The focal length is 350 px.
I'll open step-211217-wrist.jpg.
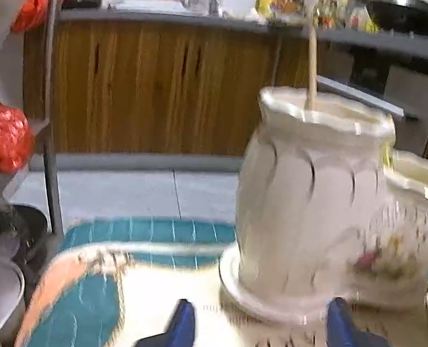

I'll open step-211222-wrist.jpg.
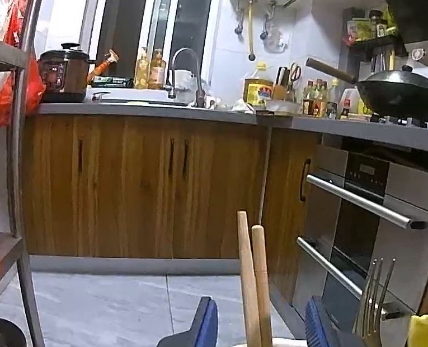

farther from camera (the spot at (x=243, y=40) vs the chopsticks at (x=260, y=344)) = The spot at (x=243, y=40).
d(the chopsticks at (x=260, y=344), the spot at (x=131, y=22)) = 7.3 feet.
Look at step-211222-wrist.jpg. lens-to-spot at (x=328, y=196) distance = 3.2 feet.
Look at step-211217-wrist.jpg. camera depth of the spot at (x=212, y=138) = 5.6 feet.
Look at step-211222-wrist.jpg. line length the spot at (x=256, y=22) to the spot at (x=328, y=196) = 4.6 feet.
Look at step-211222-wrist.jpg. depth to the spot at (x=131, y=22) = 6.6 feet.
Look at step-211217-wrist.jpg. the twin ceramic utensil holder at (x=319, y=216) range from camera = 0.6 feet.
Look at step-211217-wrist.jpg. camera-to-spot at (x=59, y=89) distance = 4.8 feet.
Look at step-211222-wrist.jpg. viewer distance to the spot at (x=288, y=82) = 6.2 feet.
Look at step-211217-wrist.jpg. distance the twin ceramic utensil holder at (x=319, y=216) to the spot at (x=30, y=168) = 5.7 feet.
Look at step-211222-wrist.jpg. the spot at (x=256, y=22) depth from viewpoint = 6.5 feet.
